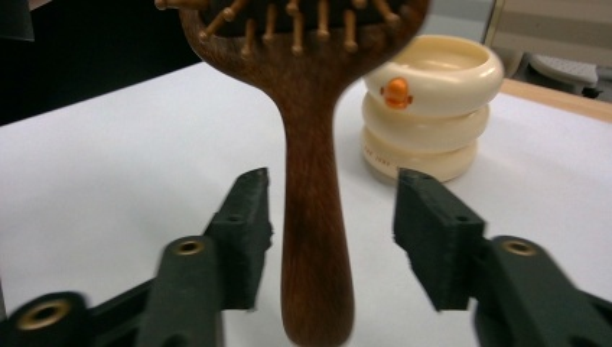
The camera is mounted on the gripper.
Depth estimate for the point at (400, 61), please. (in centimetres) 26.9
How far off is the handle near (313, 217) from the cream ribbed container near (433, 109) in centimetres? 16.6
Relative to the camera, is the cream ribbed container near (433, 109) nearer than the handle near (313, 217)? no
